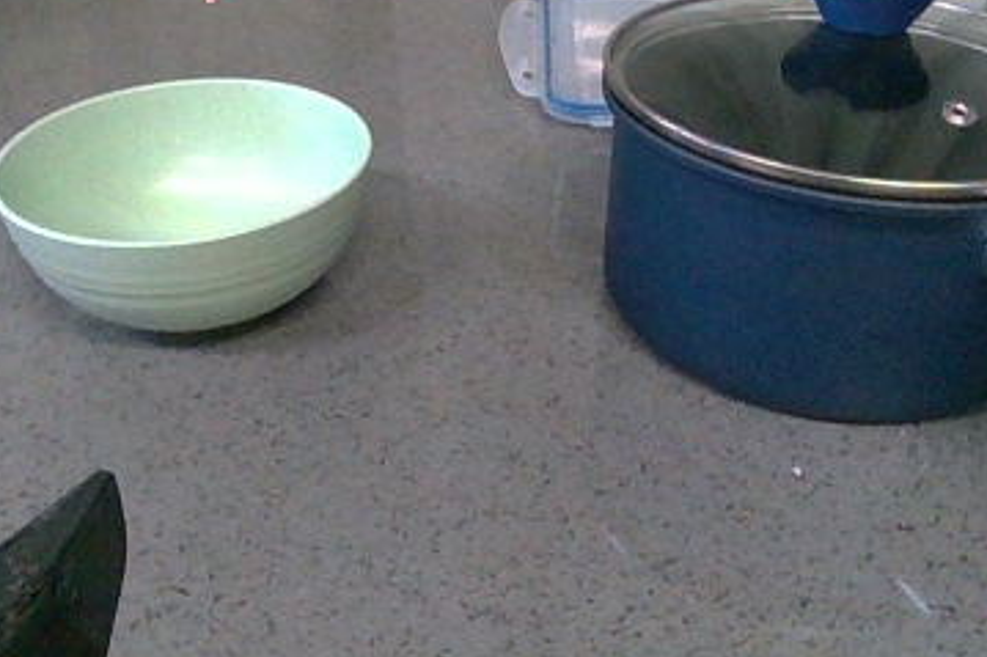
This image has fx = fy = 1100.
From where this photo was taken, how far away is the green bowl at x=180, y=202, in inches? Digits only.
17.4
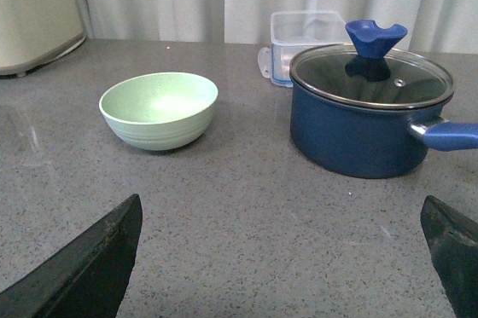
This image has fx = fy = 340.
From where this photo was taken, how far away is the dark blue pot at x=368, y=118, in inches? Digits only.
12.0
